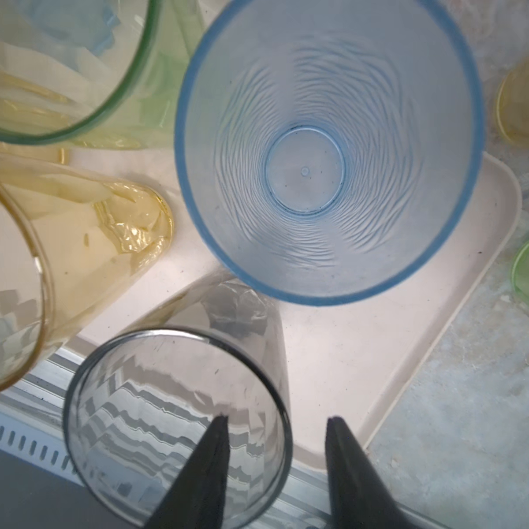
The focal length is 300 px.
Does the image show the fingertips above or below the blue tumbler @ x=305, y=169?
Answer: Below
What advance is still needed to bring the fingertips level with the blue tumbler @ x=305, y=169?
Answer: ~159 millimetres
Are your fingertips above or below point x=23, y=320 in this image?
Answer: Below
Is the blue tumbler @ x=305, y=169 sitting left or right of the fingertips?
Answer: Right
